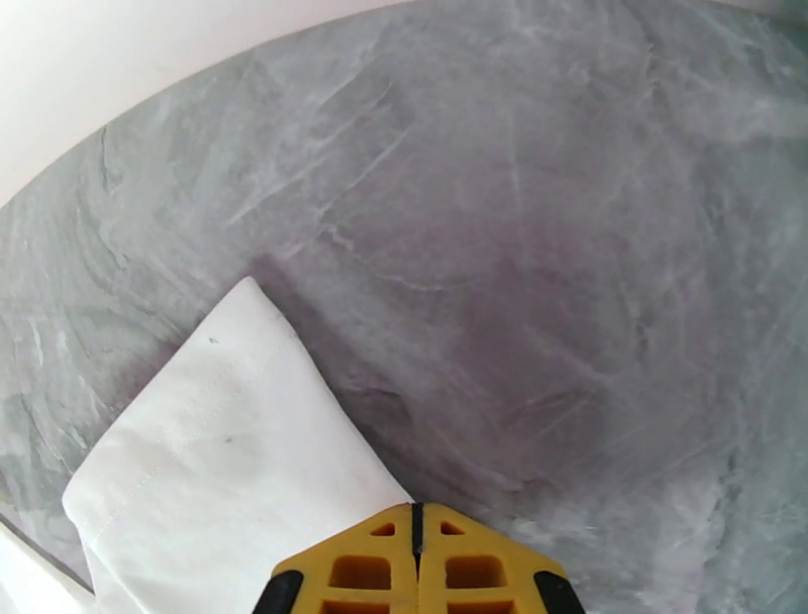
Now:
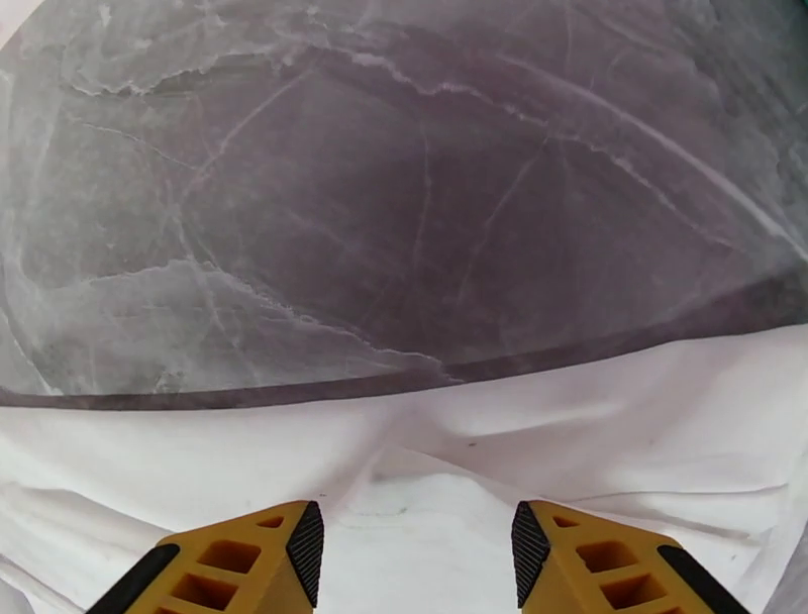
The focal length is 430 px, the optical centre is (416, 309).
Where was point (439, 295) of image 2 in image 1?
out of view
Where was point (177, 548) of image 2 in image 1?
on the gripper
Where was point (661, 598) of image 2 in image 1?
on the gripper
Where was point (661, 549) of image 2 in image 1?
on the gripper
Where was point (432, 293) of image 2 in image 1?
out of view
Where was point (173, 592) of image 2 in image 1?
on the gripper
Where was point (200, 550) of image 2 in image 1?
on the gripper
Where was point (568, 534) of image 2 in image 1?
on the gripper
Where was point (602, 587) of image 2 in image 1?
on the gripper
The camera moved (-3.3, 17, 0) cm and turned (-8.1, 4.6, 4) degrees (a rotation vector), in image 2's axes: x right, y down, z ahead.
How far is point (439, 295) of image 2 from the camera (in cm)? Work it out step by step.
In image 1: out of view, so can't triangulate
Depth by eye ≈ 12.6 cm
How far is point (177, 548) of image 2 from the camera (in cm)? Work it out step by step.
In image 1: it moves with the camera, so can't triangulate
Depth by eye ≈ 5.8 cm
